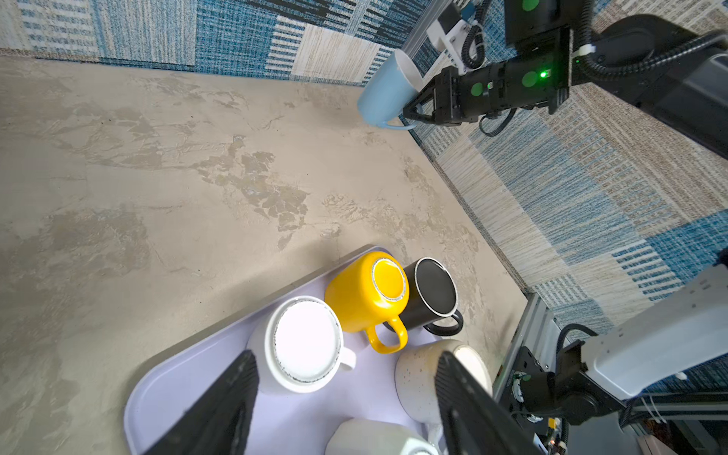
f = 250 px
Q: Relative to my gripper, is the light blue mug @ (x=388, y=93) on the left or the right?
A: right
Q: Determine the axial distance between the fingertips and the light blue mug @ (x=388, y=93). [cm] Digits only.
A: 39.4
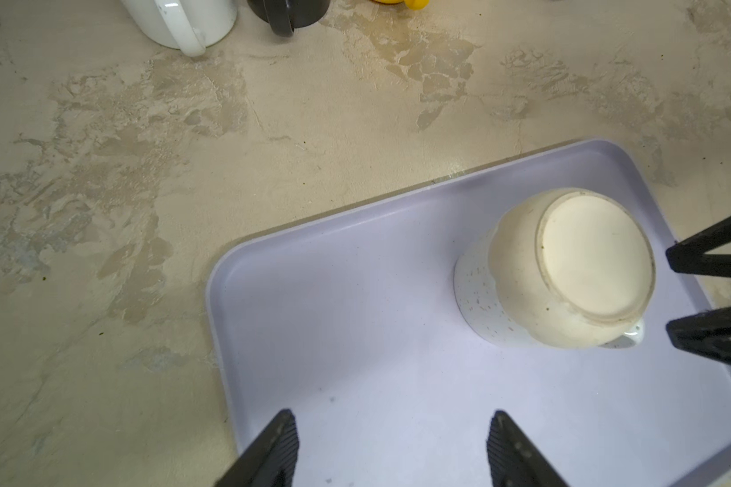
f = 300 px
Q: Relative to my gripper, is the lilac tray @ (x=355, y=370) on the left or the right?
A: left
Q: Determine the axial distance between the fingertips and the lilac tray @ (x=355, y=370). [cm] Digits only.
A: 9.6
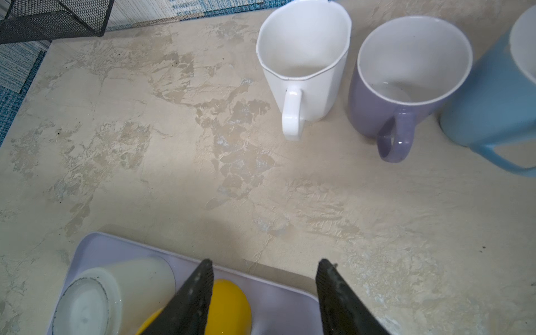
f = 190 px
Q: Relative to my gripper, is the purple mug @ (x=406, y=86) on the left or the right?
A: right
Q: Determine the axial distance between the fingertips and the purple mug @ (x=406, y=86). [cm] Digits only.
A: 19.3
